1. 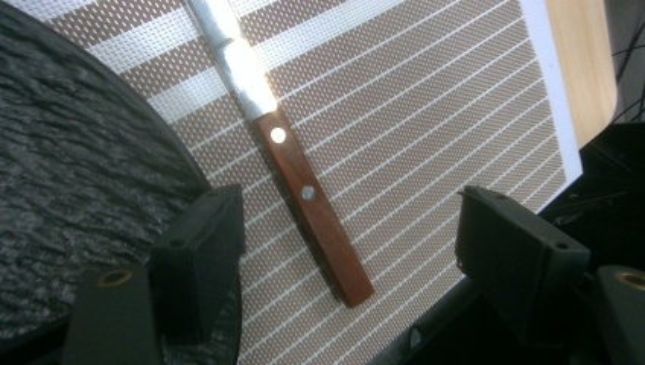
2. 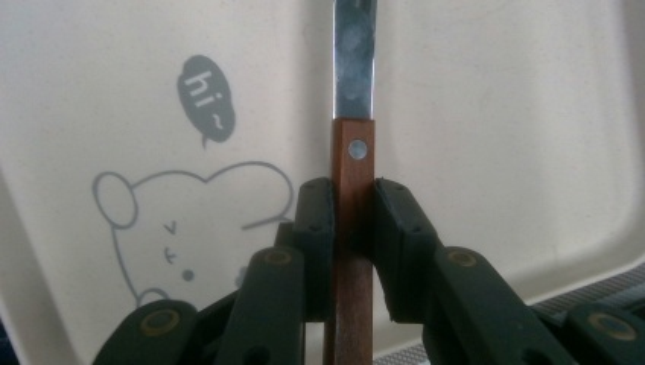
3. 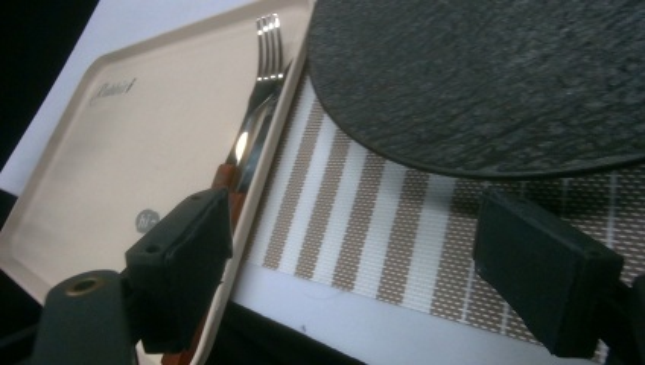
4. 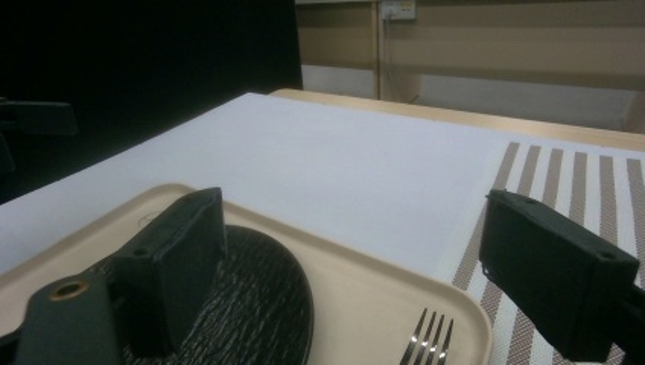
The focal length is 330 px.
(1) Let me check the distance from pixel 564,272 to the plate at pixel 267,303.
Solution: around 0.185m
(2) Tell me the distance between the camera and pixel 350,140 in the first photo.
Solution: around 0.154m
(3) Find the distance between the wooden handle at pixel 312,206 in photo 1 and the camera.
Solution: around 0.141m
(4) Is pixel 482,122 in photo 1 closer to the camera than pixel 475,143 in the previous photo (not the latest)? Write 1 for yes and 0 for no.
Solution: 0
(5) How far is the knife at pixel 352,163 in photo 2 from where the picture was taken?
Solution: around 0.086m
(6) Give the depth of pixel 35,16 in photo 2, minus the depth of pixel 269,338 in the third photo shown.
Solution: -0.045m
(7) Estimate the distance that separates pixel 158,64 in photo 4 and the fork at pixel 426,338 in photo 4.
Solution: around 1.027m
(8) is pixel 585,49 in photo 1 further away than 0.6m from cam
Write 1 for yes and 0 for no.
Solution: 0
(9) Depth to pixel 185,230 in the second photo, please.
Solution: around 0.128m
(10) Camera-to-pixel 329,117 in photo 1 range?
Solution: around 0.148m
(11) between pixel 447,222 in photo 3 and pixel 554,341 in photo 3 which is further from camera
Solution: pixel 447,222 in photo 3
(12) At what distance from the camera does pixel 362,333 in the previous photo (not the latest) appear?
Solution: around 0.137m
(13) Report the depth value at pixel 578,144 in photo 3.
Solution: around 0.100m
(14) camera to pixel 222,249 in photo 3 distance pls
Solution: around 0.092m
